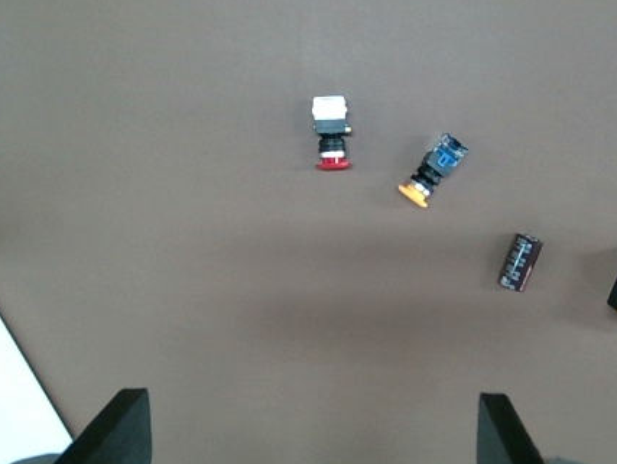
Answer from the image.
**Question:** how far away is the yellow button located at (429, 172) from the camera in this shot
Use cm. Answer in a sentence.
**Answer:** The yellow button located at (429, 172) sits 59.5cm from the camera.

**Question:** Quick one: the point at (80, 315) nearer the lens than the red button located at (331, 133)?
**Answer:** No

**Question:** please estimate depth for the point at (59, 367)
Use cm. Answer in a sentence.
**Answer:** Seen from the camera, the point at (59, 367) lies at a depth of 71.1cm.

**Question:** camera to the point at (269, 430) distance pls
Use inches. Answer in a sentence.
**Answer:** From where the picture was taken, the point at (269, 430) is about 27.6in away.

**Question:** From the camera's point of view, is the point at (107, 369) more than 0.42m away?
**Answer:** Yes

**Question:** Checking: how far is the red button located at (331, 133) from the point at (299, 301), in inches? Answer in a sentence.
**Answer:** The vector from the red button located at (331, 133) to the point at (299, 301) has a length of 7.9in.

